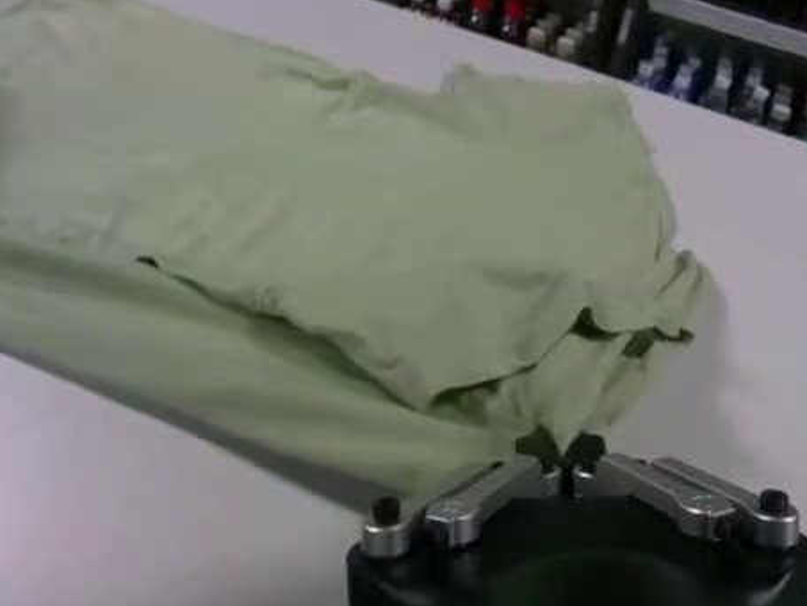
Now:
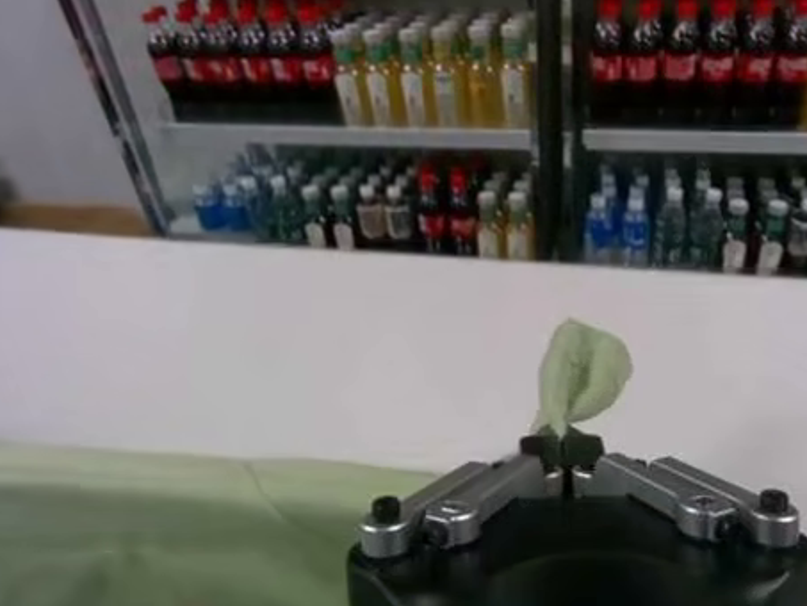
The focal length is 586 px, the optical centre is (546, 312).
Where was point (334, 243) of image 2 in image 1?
hidden
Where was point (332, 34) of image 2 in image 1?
out of view
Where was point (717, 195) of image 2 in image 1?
[763, 94]
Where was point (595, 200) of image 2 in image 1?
[644, 67]
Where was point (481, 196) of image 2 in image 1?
[532, 32]
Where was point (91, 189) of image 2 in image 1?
out of view
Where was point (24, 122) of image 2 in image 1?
out of view
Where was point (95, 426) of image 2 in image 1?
[156, 82]
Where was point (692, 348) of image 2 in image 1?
[717, 171]
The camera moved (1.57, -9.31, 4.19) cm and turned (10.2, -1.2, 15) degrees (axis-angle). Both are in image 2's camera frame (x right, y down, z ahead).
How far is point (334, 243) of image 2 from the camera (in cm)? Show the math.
Match in image 1: hidden, so can't triangulate
Estimated depth ~ 145.1 cm
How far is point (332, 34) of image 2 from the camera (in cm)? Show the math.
Match in image 1: out of view, so can't triangulate
Estimated depth ~ 121.3 cm
